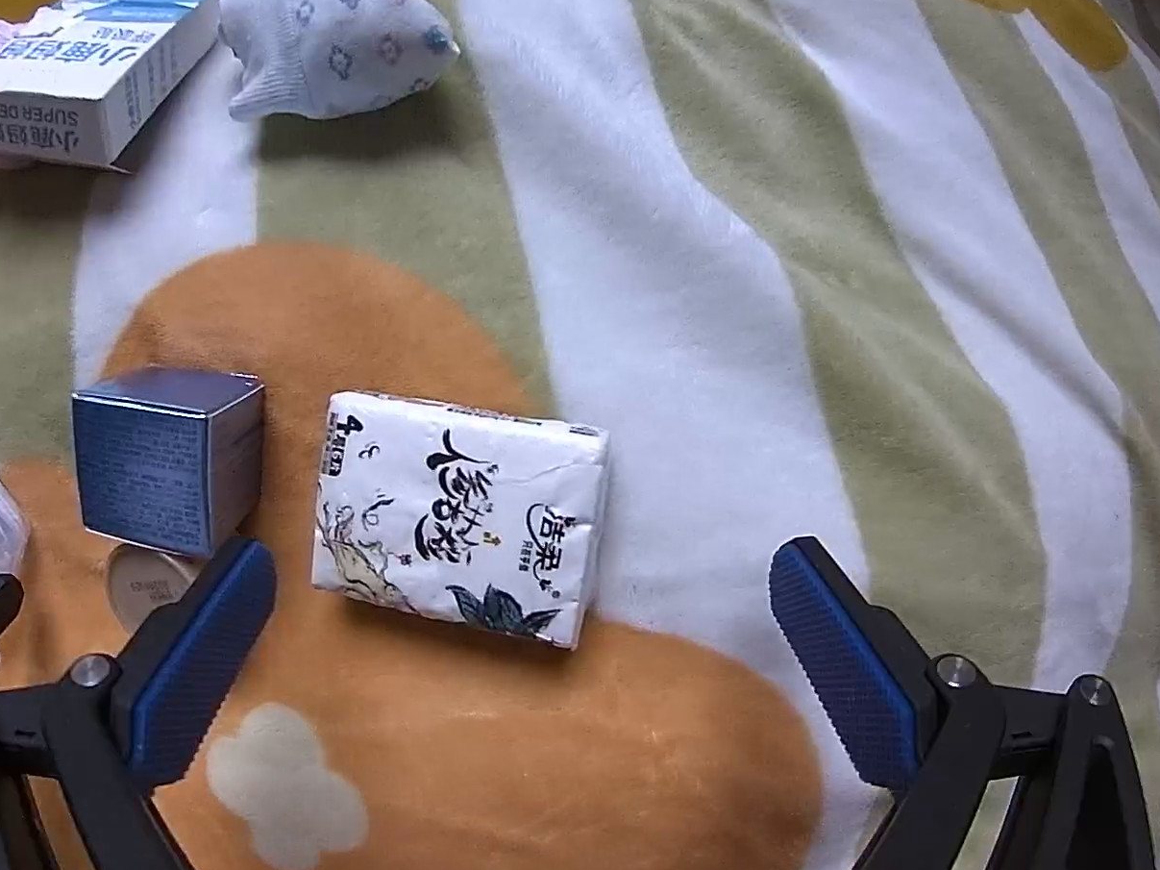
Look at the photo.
If I drew a straight line from the tan round jar at [147, 584] to the white SUPER DEER box at [96, 75], how long would it be, in centimeters? Just the number. 14.2
I'm curious how wide the white tissue pack at [461, 517] is. (Unit: centimeters) Just the number. 6.2
How far away does the blue box at [168, 470] sit from the point where this was shot, in centimeters? Just the number. 10.9
The white SUPER DEER box at [96, 75] is how far from the camera, in centimeters? Just the number. 12.2
